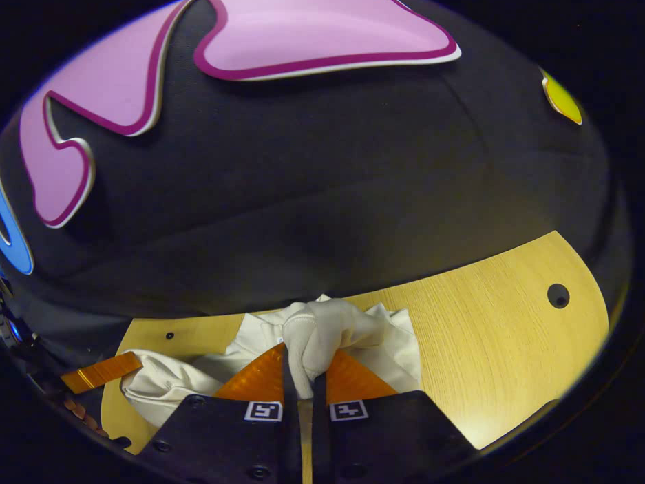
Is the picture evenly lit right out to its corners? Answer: No, the corners are dark.
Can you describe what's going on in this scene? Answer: A gripper with orange fingers is holding a bunched-up piece of white fabric above a light wooden tabletop. Behind it hangs a dark cloth backdrop with pink, blue and yellow shapes around its edges.
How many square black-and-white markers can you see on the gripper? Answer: There are two square markers on the gripper.
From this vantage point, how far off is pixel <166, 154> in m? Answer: I'd estimate 0.110 metres.
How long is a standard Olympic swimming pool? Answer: A standard Olympic swimming pool is 50 metres long.
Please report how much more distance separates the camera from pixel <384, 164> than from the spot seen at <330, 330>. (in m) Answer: 0.026 metres behind.
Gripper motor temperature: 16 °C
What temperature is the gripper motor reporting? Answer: The gripper motor is reporting 16 °C.
